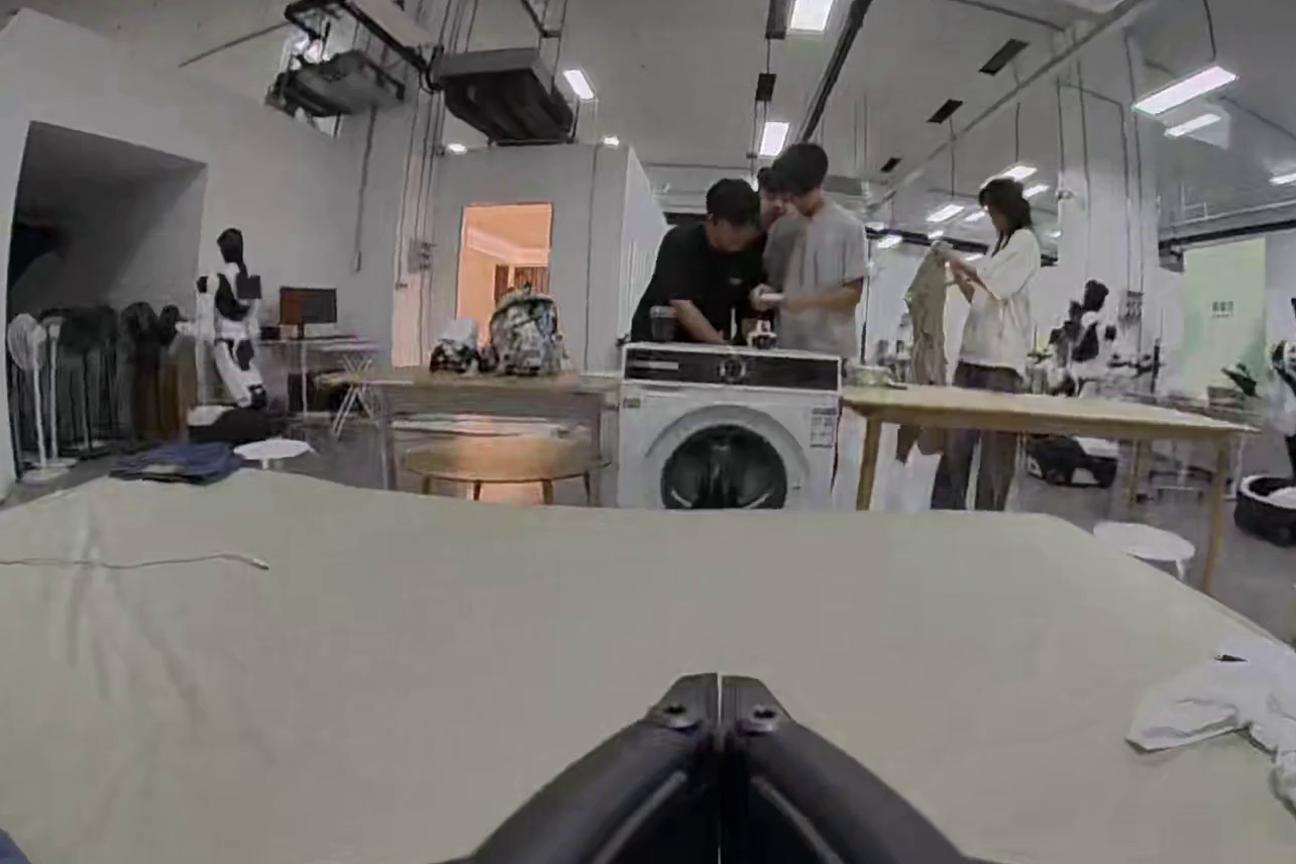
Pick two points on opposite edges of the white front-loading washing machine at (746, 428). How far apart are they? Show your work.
True size ≈ 58.3 cm
Endpoints: (619, 424), (837, 432)
Size in pixels = √((837 − 619)² + (432 − 424)²) = 218 px
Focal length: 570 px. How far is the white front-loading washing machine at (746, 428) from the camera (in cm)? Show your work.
Distance = focal length × true size / size in pixels = 570 × 58.3 / 218 = 152.4 cm
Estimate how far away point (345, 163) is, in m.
5.139
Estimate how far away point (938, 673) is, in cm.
50.3
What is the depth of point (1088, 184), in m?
5.331
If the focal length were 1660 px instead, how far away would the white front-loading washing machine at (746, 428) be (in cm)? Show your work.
Distance = focal length × true size / size in pixels = 1660 × 58.3 / 218 = 443.9 cm
